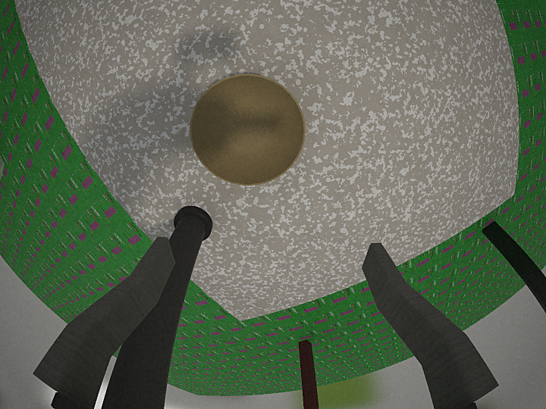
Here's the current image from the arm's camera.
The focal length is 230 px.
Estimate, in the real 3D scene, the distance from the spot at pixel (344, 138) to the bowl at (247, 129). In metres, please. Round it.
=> around 0.18 metres
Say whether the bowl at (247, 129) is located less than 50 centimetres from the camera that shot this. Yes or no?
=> yes
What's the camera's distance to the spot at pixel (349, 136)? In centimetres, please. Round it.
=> around 40 centimetres
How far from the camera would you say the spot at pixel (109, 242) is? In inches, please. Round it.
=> around 53 inches
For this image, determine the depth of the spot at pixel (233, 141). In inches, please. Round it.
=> around 16 inches
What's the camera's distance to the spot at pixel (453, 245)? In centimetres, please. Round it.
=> around 141 centimetres
